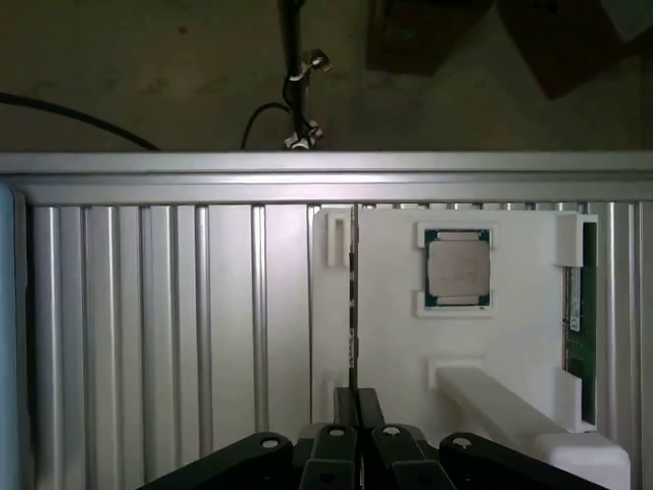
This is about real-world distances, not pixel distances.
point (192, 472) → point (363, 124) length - 45.0 in.
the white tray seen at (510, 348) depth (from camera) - 11.3 in.
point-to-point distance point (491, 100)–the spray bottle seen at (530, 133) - Not found.
